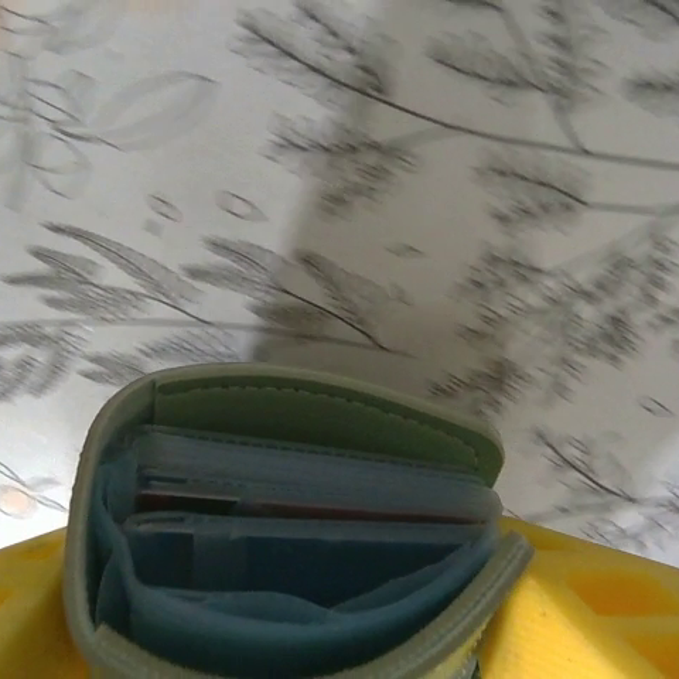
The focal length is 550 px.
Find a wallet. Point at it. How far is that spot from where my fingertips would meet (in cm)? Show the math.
Where the fingertips would meet: pixel (287, 549), depth ≈ 9.3 cm
Wallet: pixel (277, 522), depth ≈ 7.5 cm
Ahead = object depth - fingertip depth = 7.5 - 9.3 = -1.8 cm
Right of the fingertips ≈ -0.1 cm
Down from the fingertips ≈ -1.0 cm
Straight-line distance = sqrt(ahead^2 + right^2 + down^2) = sqrt((-1.8)^2 + (-0.1)^2 + (-1.0)^2) = 2.1 cm
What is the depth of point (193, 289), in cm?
10.1
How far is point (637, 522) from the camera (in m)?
0.115
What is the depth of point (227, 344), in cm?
10.4
